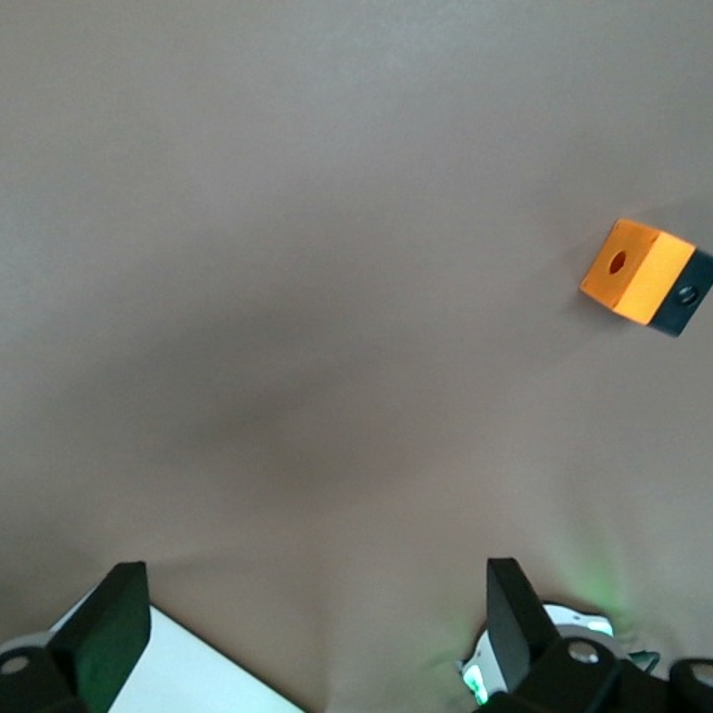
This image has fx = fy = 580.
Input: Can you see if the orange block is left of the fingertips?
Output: no
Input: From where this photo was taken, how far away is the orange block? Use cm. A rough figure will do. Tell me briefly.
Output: It's roughly 46 cm from the lens.
